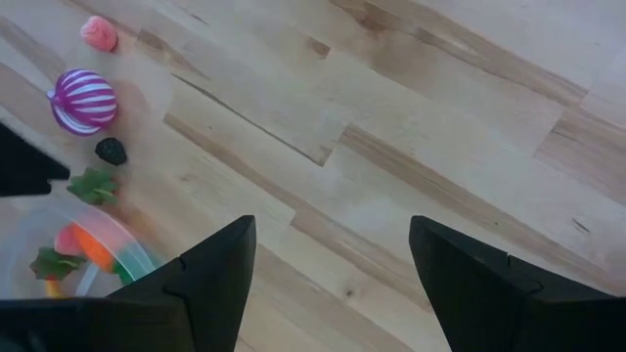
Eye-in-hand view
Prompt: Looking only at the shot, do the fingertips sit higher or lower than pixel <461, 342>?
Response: higher

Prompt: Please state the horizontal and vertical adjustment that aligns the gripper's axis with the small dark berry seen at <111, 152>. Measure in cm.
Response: left 20.0 cm, then down 2.8 cm

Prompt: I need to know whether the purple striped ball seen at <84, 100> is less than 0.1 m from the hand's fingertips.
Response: nope

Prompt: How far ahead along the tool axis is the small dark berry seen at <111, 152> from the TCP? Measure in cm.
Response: ~18.9 cm

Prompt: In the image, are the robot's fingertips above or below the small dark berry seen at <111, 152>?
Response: below

